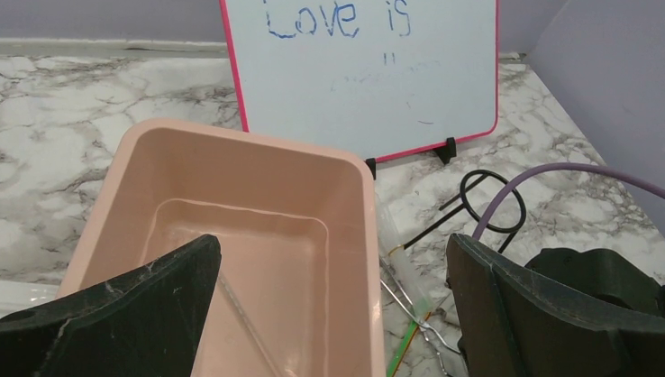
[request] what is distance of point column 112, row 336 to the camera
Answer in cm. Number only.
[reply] 8.2
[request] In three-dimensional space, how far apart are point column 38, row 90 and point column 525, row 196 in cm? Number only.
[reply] 70.2
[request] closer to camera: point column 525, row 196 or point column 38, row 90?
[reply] point column 38, row 90
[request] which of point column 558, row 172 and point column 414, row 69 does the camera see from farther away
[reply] point column 558, row 172
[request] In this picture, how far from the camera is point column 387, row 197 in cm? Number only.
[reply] 54.4
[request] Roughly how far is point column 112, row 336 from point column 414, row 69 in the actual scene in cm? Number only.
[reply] 52.4
